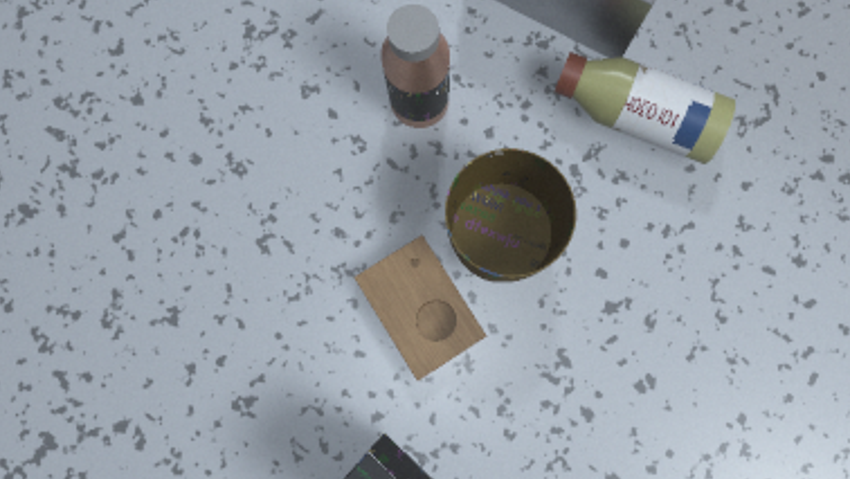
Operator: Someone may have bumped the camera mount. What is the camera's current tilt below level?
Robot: 80 degrees.
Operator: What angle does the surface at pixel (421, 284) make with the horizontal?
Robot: 0 degrees.
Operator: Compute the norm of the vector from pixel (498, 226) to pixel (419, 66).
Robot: 128 mm.
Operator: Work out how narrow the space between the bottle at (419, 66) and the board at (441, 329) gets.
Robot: 81 mm.
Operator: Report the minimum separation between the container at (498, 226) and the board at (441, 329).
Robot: 12 mm.
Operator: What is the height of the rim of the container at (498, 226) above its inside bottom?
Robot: 67 mm.
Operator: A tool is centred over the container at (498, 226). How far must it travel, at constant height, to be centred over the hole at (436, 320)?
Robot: 76 mm.
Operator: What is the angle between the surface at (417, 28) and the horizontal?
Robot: 0 degrees.
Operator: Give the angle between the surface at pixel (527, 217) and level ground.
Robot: 0 degrees.
